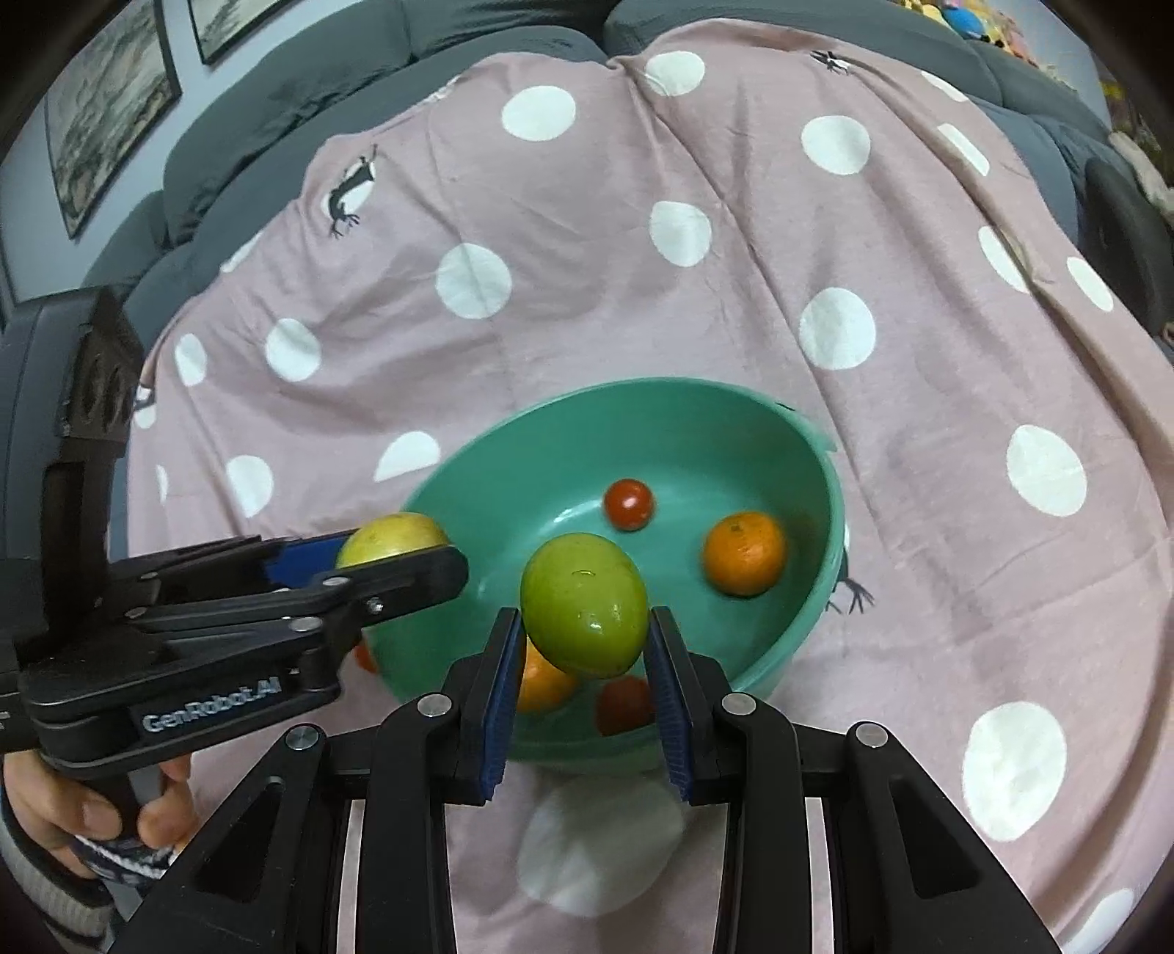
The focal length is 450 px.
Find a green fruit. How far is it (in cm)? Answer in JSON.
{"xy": [585, 601], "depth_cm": 10.4}
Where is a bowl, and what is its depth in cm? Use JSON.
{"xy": [715, 452], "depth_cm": 24.2}
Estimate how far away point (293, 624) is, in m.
0.080
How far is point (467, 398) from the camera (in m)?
0.403
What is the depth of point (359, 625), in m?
0.105
